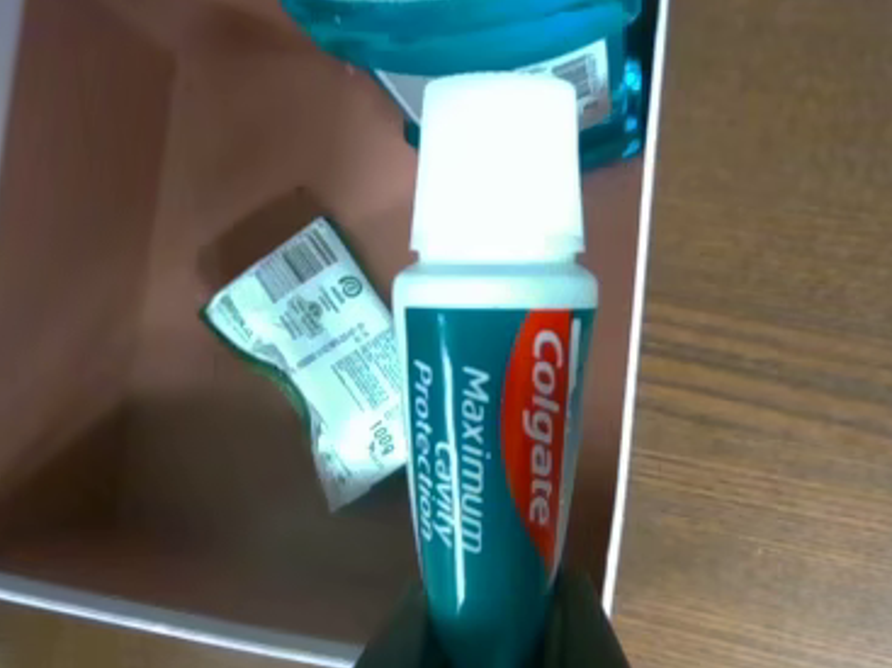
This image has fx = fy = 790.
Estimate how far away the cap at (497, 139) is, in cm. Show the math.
Actual span ≈ 1.8 cm
Endpoints: (497, 74), (497, 258)
Apparent span = 258 - 74 = 184 px
Distance = focal length × actual span / apparent span = 790 × 1.8 / 184 = 7.7 cm
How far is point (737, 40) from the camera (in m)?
0.272
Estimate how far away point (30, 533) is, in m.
0.258
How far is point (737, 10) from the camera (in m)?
0.272
